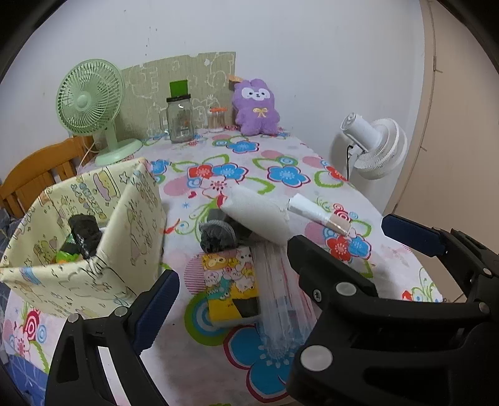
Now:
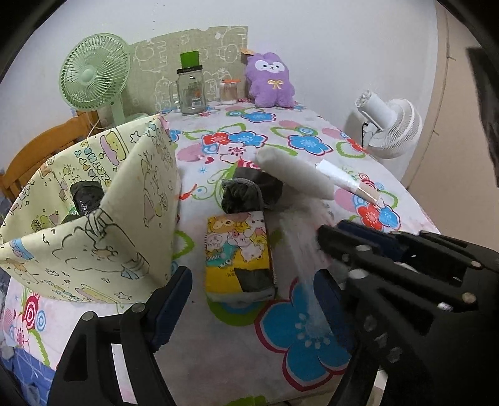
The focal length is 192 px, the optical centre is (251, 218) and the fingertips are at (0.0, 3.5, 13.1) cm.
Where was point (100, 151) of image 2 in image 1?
[94, 187]
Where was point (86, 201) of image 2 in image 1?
[83, 235]
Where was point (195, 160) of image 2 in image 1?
[180, 194]
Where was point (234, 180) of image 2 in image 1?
[209, 223]
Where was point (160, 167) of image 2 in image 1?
[145, 210]
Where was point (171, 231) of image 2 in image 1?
[155, 263]
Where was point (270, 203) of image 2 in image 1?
[243, 239]
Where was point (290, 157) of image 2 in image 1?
[255, 199]
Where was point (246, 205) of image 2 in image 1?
[222, 244]
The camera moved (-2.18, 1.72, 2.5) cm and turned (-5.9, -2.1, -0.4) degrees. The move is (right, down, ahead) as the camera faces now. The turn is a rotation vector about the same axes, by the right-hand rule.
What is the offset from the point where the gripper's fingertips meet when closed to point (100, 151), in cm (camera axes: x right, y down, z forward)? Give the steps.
Match in image 1: (94, 187)
Lens distortion: too large to triangulate
Depth ≈ 16.1 cm
Right of the camera ≈ -17.4 cm
Down from the camera ≈ -7.8 cm
Offset = (right, down, depth) − fingertips = (-17.4, -7.8, 16.1) − (0.0, 3.5, 13.1) = (-17.4, -11.3, 3.0) cm
Between the fingers? no
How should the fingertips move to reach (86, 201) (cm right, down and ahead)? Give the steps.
Match in image 1: (83, 235)
Lens distortion: too large to triangulate
Depth ≈ 13.1 cm
Right of the camera ≈ -15.5 cm
Down from the camera ≈ -1.6 cm
Offset = (right, down, depth) − fingertips = (-15.5, -1.6, 13.1) − (0.0, 3.5, 13.1) = (-15.5, -5.1, 0.0) cm
Between the fingers? no
